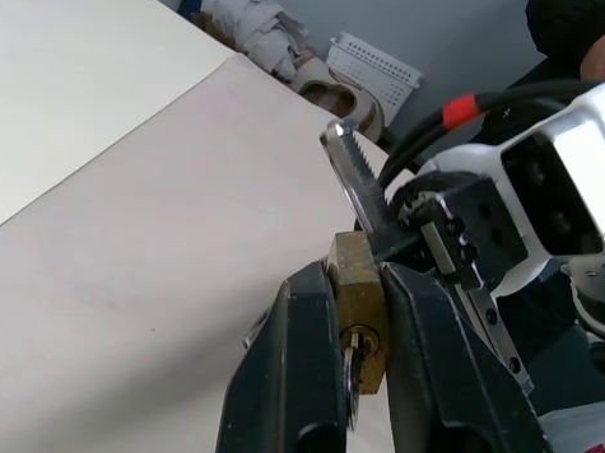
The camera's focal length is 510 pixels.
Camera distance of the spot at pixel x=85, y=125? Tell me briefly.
About 0.370 metres.

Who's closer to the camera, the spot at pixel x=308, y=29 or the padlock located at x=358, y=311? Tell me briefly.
Pretty sure it's the padlock located at x=358, y=311.

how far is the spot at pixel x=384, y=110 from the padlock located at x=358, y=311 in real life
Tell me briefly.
It's about 1.012 metres.

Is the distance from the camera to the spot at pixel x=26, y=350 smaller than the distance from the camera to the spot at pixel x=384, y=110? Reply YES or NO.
YES

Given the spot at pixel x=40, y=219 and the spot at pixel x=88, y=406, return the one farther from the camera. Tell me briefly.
Looks like the spot at pixel x=40, y=219.

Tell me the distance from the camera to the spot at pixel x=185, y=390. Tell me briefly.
Around 0.265 metres.

